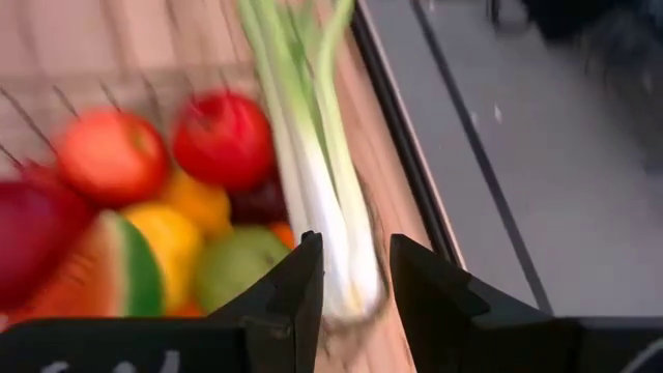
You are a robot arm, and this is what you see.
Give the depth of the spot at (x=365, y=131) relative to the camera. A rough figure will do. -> 45 cm
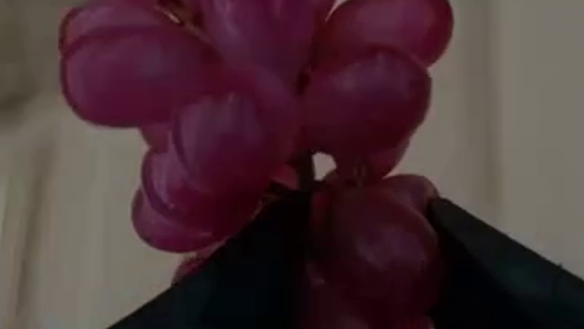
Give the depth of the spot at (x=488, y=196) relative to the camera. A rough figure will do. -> 24 cm
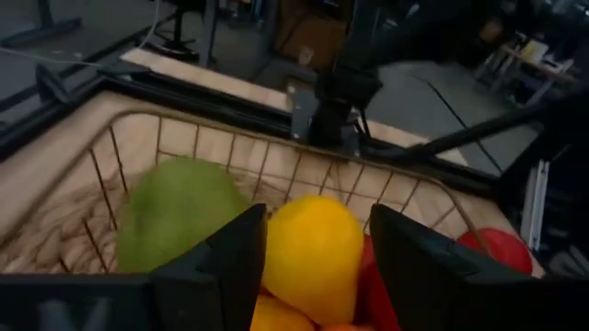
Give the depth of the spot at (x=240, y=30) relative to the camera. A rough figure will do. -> 342 cm
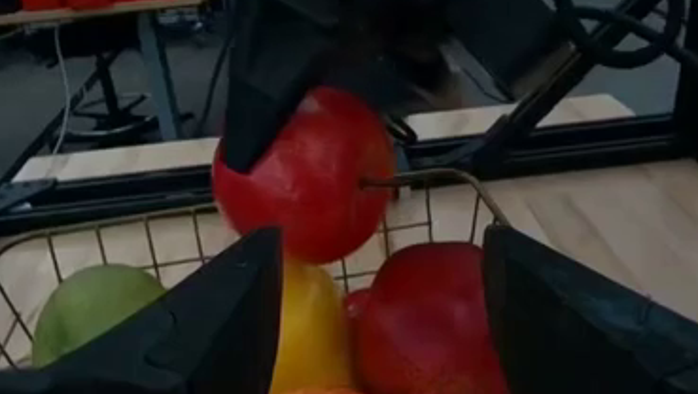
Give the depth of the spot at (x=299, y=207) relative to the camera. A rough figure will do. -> 26 cm
